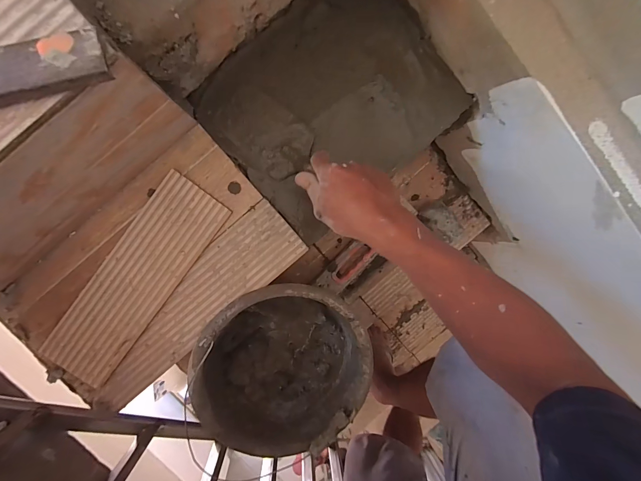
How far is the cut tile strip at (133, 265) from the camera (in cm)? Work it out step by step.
Opposite edges: (202, 189), (67, 371)
Actual size ≈ 32.2 cm
Apparent size = √((202 - 67)² + (371 - 189)²) = 227 px
Focal length ≈ 310 px
Distance = focal length · actual size / apparent size = 310 · 32.2 / 227 = 44.0 cm
